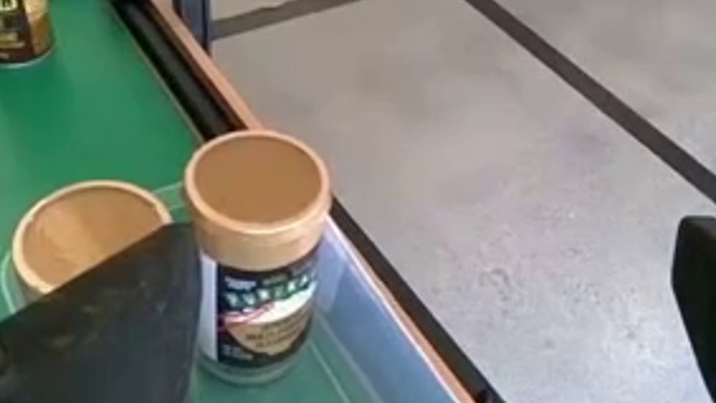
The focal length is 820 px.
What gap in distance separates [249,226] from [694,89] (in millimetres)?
1867

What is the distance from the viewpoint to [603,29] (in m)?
2.10

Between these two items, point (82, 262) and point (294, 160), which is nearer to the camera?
point (82, 262)

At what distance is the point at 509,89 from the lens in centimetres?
189.1

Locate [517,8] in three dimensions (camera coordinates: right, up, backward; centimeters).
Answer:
(41.6, 50.3, -211.6)

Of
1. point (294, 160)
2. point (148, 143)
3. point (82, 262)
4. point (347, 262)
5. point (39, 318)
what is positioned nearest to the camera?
point (39, 318)

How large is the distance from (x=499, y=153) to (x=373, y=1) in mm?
592

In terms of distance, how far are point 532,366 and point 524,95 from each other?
2.325 feet

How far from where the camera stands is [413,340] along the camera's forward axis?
0.38 metres

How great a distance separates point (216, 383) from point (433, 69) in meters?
1.59

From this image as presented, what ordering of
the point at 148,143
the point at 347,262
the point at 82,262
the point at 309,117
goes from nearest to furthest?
the point at 82,262 → the point at 347,262 → the point at 148,143 → the point at 309,117

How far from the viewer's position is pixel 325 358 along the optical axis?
40.7 centimetres

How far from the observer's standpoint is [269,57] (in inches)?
74.17

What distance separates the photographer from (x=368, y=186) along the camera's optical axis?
5.378 ft

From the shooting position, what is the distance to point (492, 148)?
1751 millimetres

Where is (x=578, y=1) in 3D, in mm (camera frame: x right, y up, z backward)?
(591, 538, -2175)

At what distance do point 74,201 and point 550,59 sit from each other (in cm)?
179.4

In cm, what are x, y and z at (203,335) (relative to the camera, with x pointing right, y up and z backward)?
(-6.9, -5.9, -37.5)

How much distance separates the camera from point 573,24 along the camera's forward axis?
6.877 ft

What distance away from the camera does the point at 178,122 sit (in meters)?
0.52

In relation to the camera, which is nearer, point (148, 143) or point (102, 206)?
point (102, 206)

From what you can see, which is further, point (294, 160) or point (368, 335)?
point (368, 335)

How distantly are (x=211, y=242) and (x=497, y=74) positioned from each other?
65.80 inches
